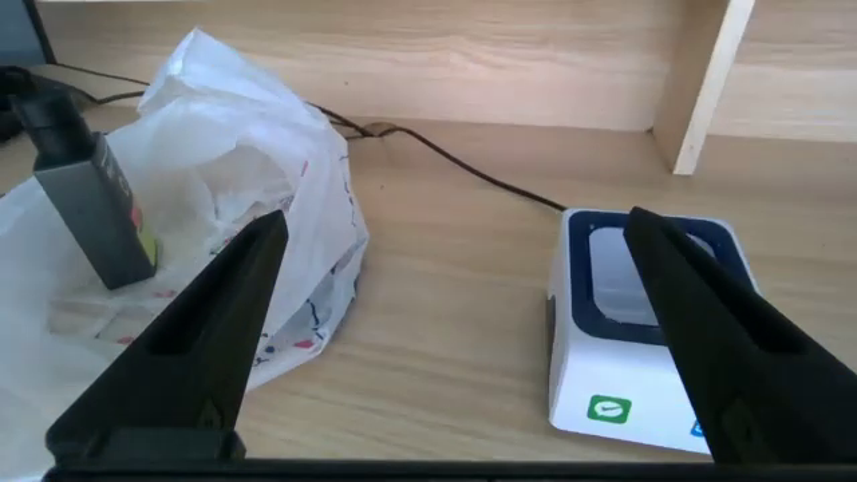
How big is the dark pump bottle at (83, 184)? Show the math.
Physical size ≈ 12.1 cm
Edges: (37, 94), (134, 282)
Size in the image = sqrt((134 - 37)^2 + (282 - 94)^2) = 212 px
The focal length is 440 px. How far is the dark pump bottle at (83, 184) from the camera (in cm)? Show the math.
Distance from the camera = focal length * physical size / size in the image = 440 * 12.1 / 212 = 25.1 cm
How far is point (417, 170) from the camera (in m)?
0.45
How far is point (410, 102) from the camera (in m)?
0.54
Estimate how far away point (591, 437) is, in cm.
22.0
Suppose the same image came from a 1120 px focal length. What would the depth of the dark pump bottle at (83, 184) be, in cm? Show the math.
Distance from the camera = focal length * physical size / size in the image = 1120 * 12.1 / 212 = 63.9 cm
